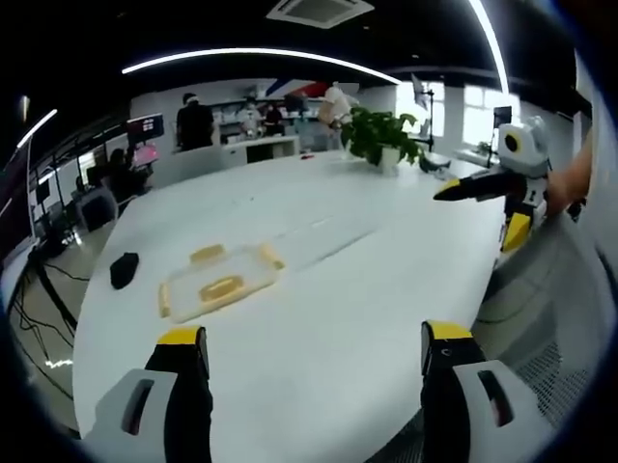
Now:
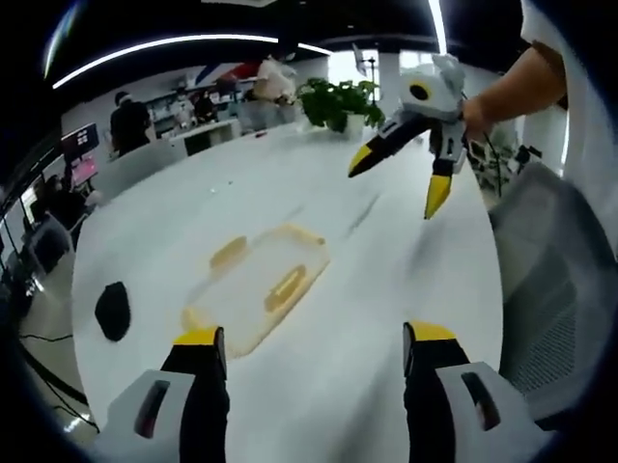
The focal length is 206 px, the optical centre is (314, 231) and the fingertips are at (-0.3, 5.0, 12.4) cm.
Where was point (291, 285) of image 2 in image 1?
[223, 288]
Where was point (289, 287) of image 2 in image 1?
[221, 289]
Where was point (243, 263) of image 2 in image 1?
[217, 266]
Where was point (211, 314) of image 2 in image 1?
[176, 292]
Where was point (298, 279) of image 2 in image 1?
[233, 285]
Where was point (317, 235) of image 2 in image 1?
[276, 259]
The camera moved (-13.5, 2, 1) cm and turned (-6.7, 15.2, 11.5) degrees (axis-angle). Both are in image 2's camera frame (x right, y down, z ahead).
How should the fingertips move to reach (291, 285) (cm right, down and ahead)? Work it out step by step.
Match in image 1: (223, 288)
Lens distortion: too large to triangulate
Estimated depth ~ 19.4 cm
Right of the camera ~ -2.3 cm
Down from the camera ~ 5.3 cm
From the fingertips = (right, down, depth) - fingertips = (-2.3, 5.3, 19.4) - (-0.3, 5.0, 12.4) = (-2.0, 0.3, 7.0) cm
Is that point where the fingertips would close? no
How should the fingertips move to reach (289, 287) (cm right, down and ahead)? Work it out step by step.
Match in image 1: (221, 289)
Lens distortion: too large to triangulate
Estimated depth ~ 19.2 cm
Right of the camera ~ -2.4 cm
Down from the camera ~ 5.4 cm
From the fingertips = (right, down, depth) - fingertips = (-2.4, 5.4, 19.2) - (-0.3, 5.0, 12.4) = (-2.1, 0.4, 6.8) cm
Is that point where the fingertips would close? no
